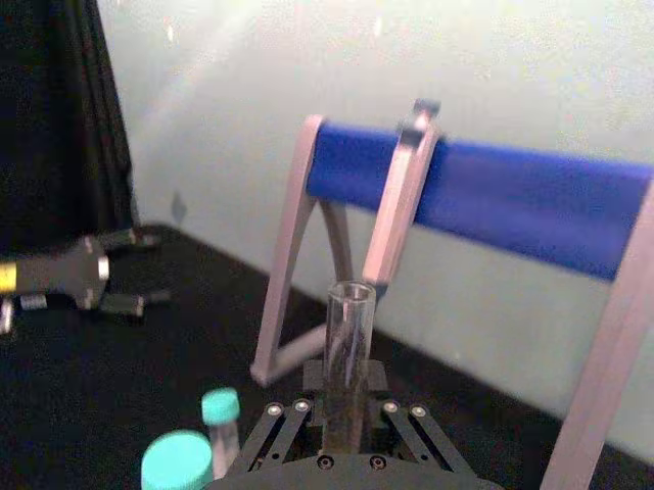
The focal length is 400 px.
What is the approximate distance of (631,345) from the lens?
0.731ft

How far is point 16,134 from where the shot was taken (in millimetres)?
814

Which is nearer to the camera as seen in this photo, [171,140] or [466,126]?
[466,126]

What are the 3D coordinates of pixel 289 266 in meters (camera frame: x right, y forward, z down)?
(-0.035, 0.408, 0.022)

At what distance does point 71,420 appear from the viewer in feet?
1.252

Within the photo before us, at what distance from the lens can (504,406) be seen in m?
0.413

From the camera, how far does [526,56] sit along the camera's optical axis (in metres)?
0.340

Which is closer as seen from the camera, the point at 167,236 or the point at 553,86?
the point at 553,86

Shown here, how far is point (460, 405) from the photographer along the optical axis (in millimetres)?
413

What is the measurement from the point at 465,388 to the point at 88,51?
37.19 inches

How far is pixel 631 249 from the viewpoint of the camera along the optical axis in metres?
0.220

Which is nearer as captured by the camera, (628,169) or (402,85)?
(628,169)

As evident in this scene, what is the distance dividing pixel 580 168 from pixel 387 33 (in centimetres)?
26.8

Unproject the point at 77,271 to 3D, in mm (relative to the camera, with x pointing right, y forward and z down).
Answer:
(-226, 365, 24)

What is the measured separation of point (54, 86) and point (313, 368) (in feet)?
3.162

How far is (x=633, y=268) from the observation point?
0.220m

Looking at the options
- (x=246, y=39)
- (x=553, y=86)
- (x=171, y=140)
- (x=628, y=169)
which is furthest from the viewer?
(x=171, y=140)

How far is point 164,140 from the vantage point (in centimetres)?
80.8

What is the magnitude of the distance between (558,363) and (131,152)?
92.5 cm

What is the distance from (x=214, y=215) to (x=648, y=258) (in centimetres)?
66.9

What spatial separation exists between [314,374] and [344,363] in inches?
0.62

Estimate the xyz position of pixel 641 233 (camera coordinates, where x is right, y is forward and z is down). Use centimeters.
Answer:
(17.2, 21.7, -0.7)

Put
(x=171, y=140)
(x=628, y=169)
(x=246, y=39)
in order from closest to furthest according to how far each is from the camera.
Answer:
(x=628, y=169) → (x=246, y=39) → (x=171, y=140)
